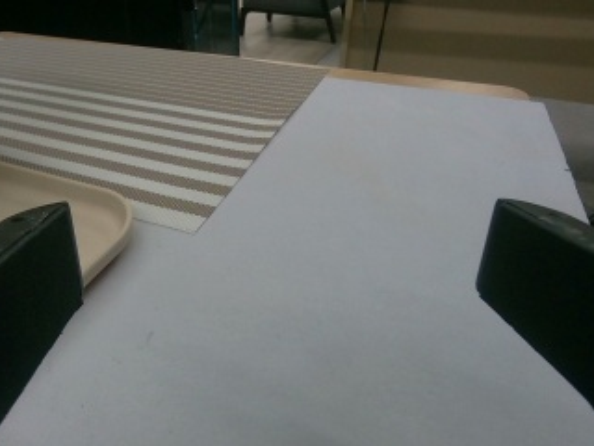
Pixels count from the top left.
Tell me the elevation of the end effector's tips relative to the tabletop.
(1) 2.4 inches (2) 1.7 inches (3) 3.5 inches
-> 1
